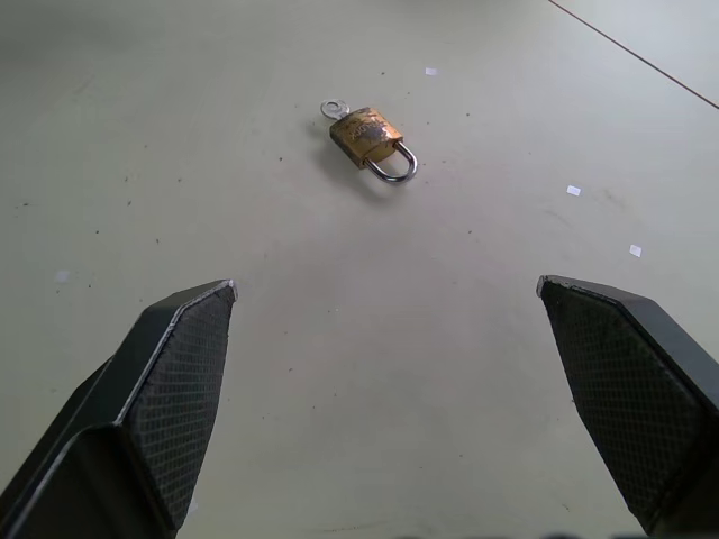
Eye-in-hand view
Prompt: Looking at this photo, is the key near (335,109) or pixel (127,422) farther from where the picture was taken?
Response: the key near (335,109)

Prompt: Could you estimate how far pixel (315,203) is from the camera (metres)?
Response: 0.19 m

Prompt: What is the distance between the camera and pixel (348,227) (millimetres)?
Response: 186 mm

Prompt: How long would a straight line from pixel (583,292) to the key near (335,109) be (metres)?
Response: 0.17 m

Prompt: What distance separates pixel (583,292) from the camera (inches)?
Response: 3 in

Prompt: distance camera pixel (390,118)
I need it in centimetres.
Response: 22 cm

